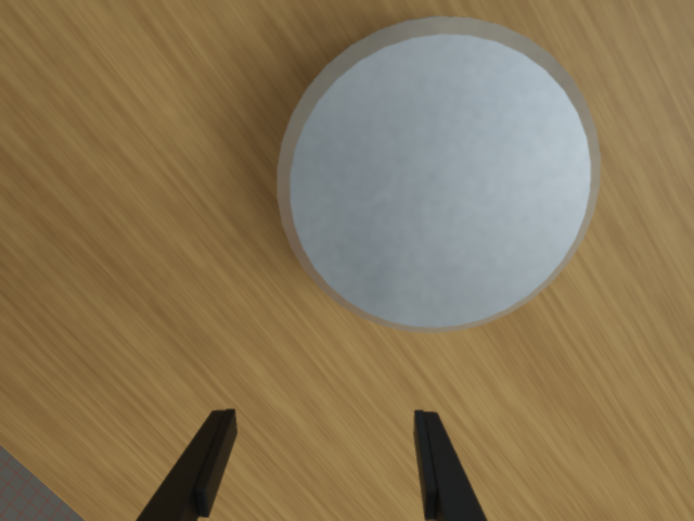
From this vantage point, how far off is the surface at x=539, y=515 in mm? A rough figure will do.
Answer: 226
Work out how far the can @ x=438, y=174 is from the camera's viewpoint. Answer in mm. A rough figure will do.
Answer: 140
What's the length of the vector from the surface at x=343, y=47 to the can @ x=438, y=174 in mm? A rough figure will do.
Answer: 53
What's the distance to the surface at x=229, y=243 from the camera position in mm? A rough figure will do.
Answer: 186
Checking: how far is the surface at x=612, y=417 from the surface at x=423, y=54 in mm? A rough figure will do.
Answer: 155
Determine the distance from the surface at x=11, y=11 to the surface at x=28, y=300. Answer in mm. A rough figure will do.
Answer: 95
